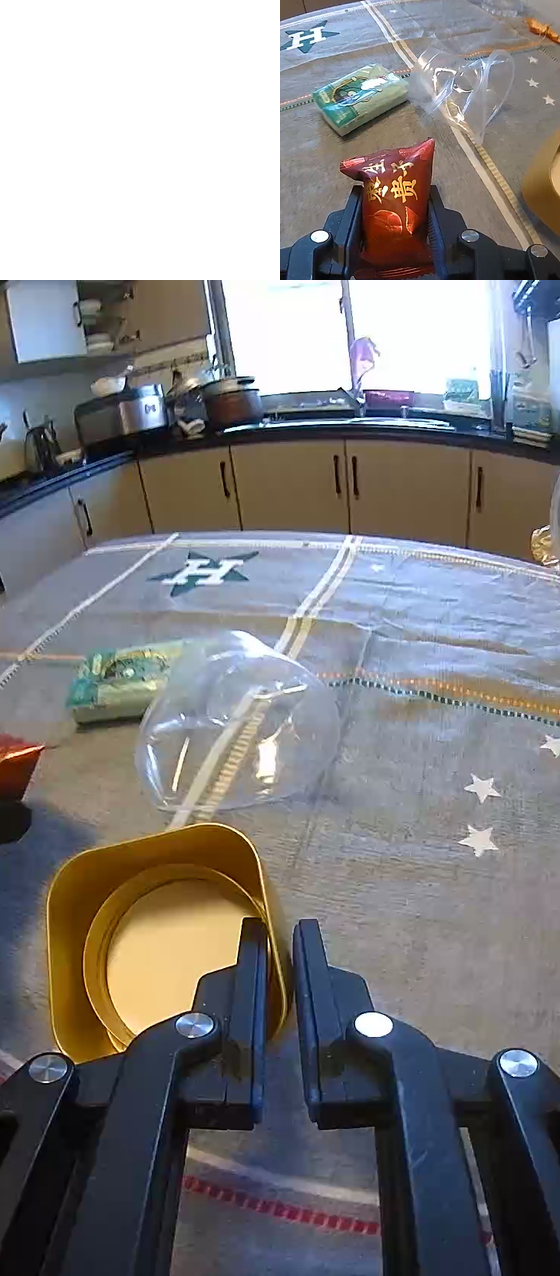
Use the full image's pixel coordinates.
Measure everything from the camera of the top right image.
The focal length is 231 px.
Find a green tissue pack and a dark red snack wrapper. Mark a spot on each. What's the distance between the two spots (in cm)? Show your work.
Green tissue pack: at (359, 97), depth ≈ 19.5 cm
Dark red snack wrapper: at (397, 168), depth ≈ 10.3 cm
Gap across the image ≈ 5.6 cm
Depth gap = 19.5 − 10.3 = 9.2 cm
Straight-line distance = √(gap across the image² + depth gap²) = √(5.6² + 9.2²) = 10.8 cm
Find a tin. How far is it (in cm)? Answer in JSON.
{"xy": [541, 183], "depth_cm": 10.5}
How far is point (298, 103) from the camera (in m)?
0.22
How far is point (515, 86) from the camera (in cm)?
22.7
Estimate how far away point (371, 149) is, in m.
0.18
